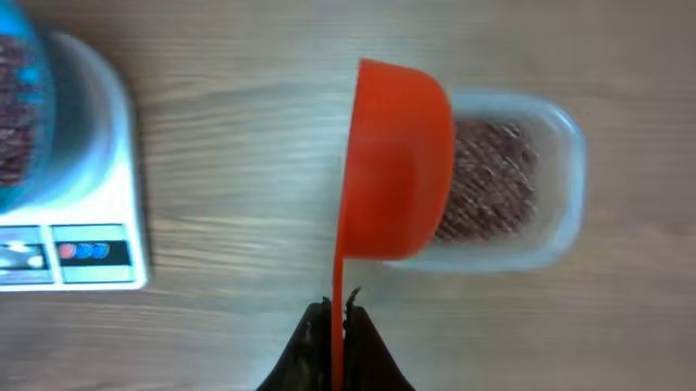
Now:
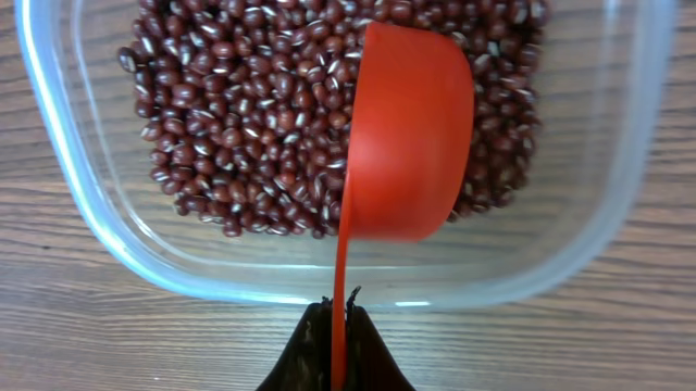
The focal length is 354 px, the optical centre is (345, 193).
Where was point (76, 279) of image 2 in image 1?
[237, 287]
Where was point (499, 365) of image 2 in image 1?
[512, 337]
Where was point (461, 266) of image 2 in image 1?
[491, 272]
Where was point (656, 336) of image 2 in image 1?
[593, 312]
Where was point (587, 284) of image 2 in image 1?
[557, 281]
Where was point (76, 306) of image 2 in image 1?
[230, 308]
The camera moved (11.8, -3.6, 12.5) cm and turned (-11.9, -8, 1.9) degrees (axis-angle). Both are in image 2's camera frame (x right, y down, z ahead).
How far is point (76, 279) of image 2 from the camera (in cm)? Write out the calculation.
In image 1: (237, 287)
Lens distortion: small
Corrected for the turn = (237, 287) rotated by (11.9, 8, -1.9) degrees = (294, 212)
Shift in x = 294 - 76 = 218 px
Pixels from centre = 294 - 345 = -51 px
Depth = (focal length * move right - pixels from centre * move ahead) / shift = (354 * 11.8 - (-51) * 12.5) / 218 = (4177.2 - (-637.5)) / 218 = 4814.7 / 218 = 22.1 cm
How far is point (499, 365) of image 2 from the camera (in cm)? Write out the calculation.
In image 1: (512, 337)
Lens distortion: small
Corrected for the turn = (512, 337) rotated by (11.9, 8, -1.9) degrees = (568, 258)
Shift in y = 258 - 365 = -107 px
Pixels from centre = 258 - 193 = 65 px
Depth = (focal length * move down - pixels from centre * move ahead) / shift = (354 * (-3.6) - 65 * 12.5) / (-107) = (-1274.4 - 812.5) / (-107) = -2086.9 / (-107) = 19.5 cm
